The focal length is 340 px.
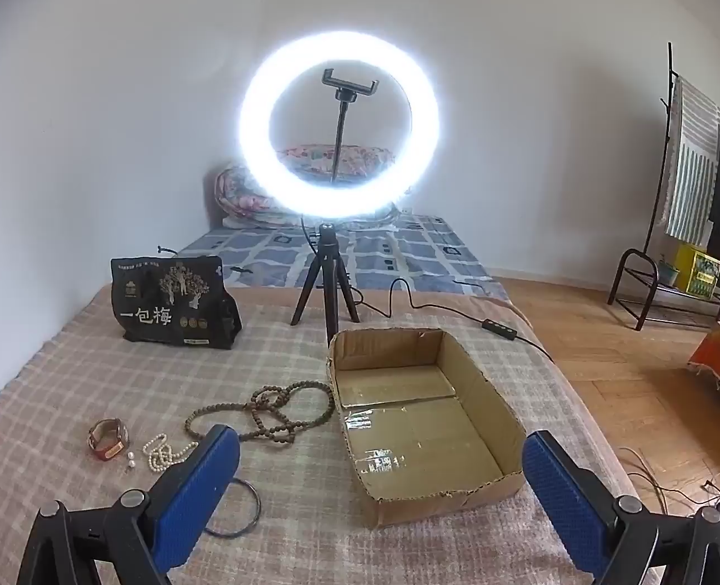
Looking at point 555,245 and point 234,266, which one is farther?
point 555,245

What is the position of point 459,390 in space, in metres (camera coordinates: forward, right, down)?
(0.426, 0.132, 0.129)

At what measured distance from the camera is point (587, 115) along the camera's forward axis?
145.0cm

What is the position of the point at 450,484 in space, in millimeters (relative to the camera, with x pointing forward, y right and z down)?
(298, 91, 194)

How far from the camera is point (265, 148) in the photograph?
1.355 feet

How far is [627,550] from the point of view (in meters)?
0.04

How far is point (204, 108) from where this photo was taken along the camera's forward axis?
107.9 cm

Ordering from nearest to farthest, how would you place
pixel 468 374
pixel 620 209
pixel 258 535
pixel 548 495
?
pixel 548 495
pixel 258 535
pixel 468 374
pixel 620 209

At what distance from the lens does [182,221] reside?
3.528ft

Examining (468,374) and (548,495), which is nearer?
(548,495)

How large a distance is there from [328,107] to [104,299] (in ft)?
4.48

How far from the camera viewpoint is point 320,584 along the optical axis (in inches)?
8.02

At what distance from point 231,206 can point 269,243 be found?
297mm

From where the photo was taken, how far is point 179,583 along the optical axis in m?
0.18

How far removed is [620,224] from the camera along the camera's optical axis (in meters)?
1.69

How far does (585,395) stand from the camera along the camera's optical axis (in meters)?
0.93

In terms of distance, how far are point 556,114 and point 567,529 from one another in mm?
2052

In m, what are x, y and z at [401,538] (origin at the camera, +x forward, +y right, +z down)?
(0.249, 0.036, 0.220)

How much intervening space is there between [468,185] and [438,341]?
146.0cm

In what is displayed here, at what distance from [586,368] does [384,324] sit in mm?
957

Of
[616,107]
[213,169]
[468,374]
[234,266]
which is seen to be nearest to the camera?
[468,374]

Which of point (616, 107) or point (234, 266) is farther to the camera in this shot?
point (616, 107)

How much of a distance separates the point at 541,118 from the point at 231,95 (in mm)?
1563
